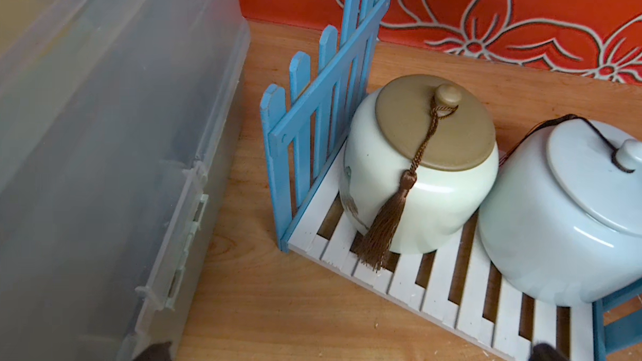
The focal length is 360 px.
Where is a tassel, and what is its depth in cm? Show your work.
Pixel: (373, 251)
Opposite edges: (366, 264), (446, 104)
Span in the image = √((446 - 366)² + (264 - 104)²) = 179 px
True span ≈ 14.1 cm
Distance = focal length × true span / span in the image = 360 × 14.1 / 179 = 28.4 cm
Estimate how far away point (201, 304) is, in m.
0.290
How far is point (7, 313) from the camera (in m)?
0.125
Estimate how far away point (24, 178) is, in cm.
12.7
